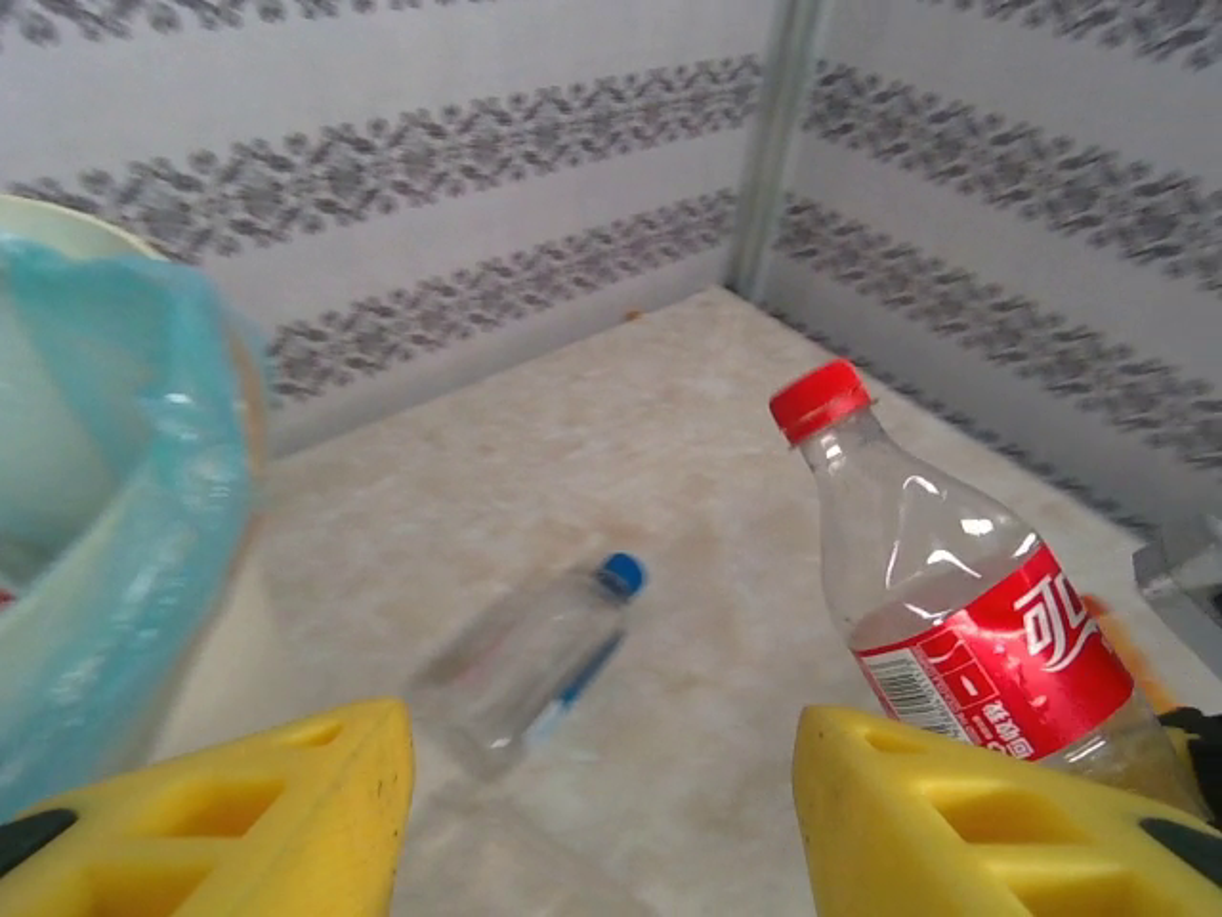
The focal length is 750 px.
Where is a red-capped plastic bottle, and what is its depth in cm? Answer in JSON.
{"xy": [969, 631], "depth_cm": 21.0}
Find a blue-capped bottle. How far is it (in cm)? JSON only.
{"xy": [493, 692], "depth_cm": 44.3}
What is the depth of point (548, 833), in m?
0.404
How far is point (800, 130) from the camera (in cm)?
76.5
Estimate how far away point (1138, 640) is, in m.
0.527
